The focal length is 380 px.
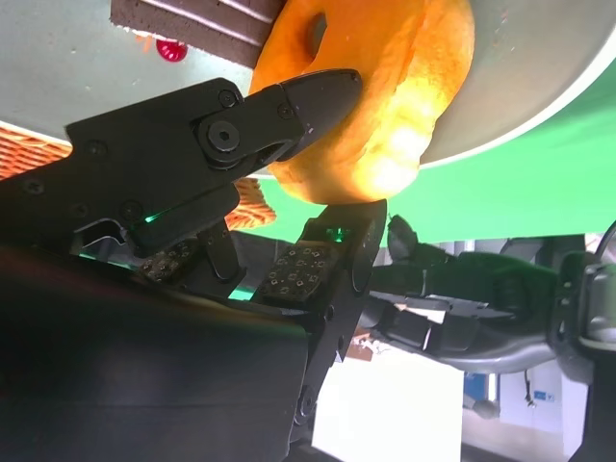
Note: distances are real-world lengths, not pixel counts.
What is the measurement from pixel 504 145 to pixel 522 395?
14.896 ft

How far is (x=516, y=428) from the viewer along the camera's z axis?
3.938 meters

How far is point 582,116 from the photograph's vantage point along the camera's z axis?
26.9cm

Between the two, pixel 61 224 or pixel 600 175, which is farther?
pixel 600 175

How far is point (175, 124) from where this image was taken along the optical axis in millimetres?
74

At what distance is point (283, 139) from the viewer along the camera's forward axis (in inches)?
3.41

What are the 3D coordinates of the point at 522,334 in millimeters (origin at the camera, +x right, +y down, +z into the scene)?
(123, 62, 219)

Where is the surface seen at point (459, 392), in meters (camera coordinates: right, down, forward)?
(0.773, 0.855, 1.956)

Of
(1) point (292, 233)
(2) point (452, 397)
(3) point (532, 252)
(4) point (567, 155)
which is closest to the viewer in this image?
(4) point (567, 155)

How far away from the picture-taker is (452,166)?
368 mm

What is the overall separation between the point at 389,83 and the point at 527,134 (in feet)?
0.820

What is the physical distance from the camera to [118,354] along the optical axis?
1.95 inches

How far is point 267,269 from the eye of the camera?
1.048m

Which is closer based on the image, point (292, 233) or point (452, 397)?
point (292, 233)

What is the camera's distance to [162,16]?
142 mm

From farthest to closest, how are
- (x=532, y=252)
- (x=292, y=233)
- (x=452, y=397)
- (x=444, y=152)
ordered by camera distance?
(x=452, y=397) → (x=532, y=252) → (x=292, y=233) → (x=444, y=152)

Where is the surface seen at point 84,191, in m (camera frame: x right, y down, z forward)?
(-0.039, -0.007, 0.064)

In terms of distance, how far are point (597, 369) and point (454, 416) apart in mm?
2076

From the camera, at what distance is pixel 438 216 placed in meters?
0.532

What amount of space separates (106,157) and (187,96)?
0.020 metres

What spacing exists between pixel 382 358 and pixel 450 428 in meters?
0.524

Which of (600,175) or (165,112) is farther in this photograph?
(600,175)
